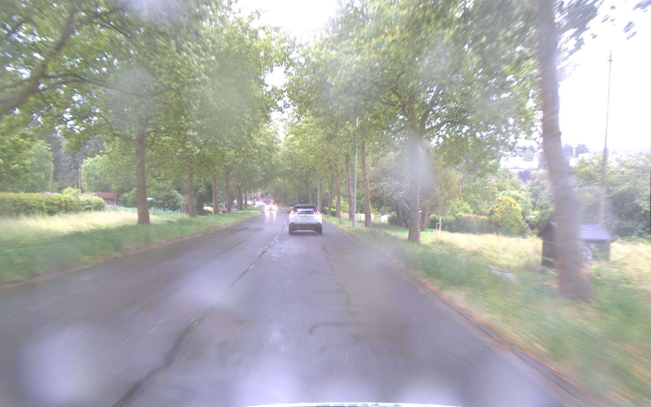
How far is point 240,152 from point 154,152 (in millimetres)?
14519

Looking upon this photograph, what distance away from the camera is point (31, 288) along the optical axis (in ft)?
34.7

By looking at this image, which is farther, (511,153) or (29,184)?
(29,184)

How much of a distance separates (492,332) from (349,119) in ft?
69.2

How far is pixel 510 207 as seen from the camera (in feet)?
187

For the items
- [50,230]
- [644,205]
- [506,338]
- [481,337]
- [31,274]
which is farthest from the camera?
[644,205]

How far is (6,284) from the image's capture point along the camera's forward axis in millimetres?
9595

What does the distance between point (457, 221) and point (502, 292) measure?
6048cm

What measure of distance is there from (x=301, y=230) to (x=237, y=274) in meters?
15.6

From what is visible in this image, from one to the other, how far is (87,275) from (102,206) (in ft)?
207

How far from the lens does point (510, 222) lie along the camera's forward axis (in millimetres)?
56204

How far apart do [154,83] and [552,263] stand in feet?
60.1

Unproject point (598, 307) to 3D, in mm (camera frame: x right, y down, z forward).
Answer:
(3773, 1441, 7700)

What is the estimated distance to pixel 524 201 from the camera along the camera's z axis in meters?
66.7

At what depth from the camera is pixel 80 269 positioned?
1231 cm

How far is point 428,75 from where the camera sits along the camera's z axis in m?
19.4

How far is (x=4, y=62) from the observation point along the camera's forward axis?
15.5 meters

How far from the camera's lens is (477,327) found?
7261mm

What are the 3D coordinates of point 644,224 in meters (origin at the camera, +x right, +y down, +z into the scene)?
(27.04, 1.95, 47.26)

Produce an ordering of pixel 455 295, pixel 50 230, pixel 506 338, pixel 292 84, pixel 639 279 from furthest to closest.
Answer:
pixel 50 230 → pixel 292 84 → pixel 639 279 → pixel 455 295 → pixel 506 338

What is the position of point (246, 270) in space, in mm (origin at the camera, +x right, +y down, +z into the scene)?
(-2035, 1621, 13163)

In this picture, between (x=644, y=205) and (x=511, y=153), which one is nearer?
(x=511, y=153)
